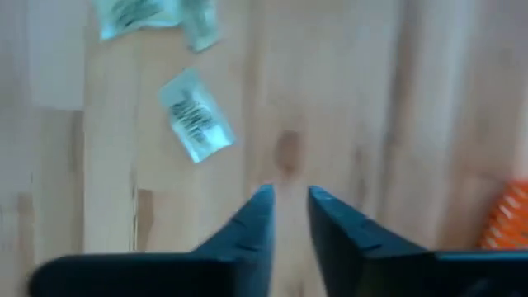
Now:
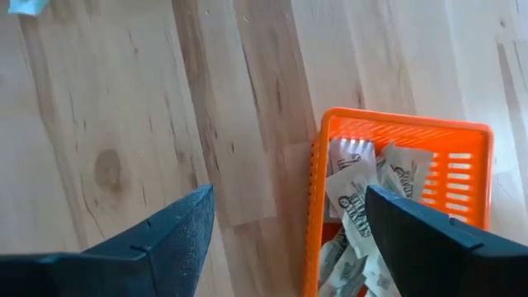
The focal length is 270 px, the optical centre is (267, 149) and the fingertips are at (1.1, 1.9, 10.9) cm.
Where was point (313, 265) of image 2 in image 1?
out of view
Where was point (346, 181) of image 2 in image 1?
out of view
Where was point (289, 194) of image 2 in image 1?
[456, 233]
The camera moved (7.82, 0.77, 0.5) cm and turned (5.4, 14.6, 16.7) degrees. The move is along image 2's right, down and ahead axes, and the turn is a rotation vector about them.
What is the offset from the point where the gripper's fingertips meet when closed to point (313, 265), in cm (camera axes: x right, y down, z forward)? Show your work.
Match in image 1: out of view, so can't triangulate
Depth by eye ≈ 15.9 cm
Right of the camera = (x - centre x) × depth / focal length = (313 - 267) × 15.9 / 270 = 2.7 cm
Down from the camera = (y - centre y) × depth / focal length = (265 - 149) × 15.9 / 270 = 6.8 cm
From the fingertips = (right, down, depth) - fingertips = (2.7, 6.8, 15.9) - (1.1, 1.9, 10.9) = (1.6, 4.9, 5.0) cm
Between the fingers? no
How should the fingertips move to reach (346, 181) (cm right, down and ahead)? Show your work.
Match in image 1: out of view, so can't triangulate
Depth by eye ≈ 18.5 cm
Right of the camera = (x - centre x) × depth / focal length = (346 - 267) × 18.5 / 270 = 5.4 cm
Down from the camera = (y - centre y) × depth / focal length = (181 - 149) × 18.5 / 270 = 2.2 cm
From the fingertips = (right, down, depth) - fingertips = (5.4, 2.2, 18.5) - (1.1, 1.9, 10.9) = (4.3, 0.3, 7.6) cm
Between the fingers? no
